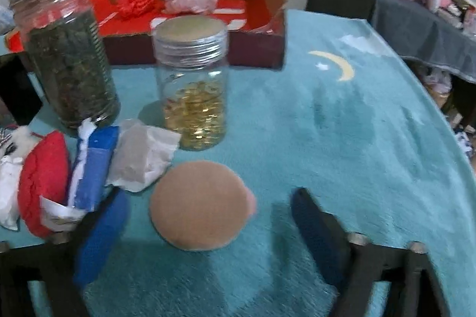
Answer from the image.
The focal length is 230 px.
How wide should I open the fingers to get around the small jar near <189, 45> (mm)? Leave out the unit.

41

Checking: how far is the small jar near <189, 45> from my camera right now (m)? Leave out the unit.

0.109

